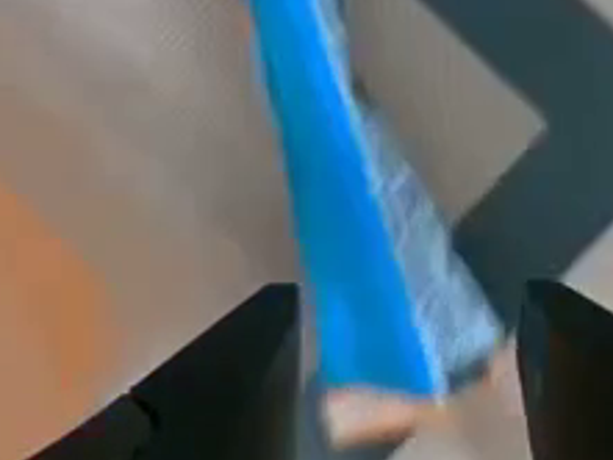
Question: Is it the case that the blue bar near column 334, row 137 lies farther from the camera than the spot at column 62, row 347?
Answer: No.

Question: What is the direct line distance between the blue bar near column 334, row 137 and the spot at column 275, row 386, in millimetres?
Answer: Somewhere around 104 mm.

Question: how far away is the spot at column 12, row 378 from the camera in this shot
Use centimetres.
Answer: That's 21.6 cm.

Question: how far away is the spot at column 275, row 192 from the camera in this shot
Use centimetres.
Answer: The depth is 21.3 cm.

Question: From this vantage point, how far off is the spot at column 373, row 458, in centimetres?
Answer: Looks like 21.2 cm.

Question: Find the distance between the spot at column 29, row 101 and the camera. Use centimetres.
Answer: 21.6 cm, roughly.

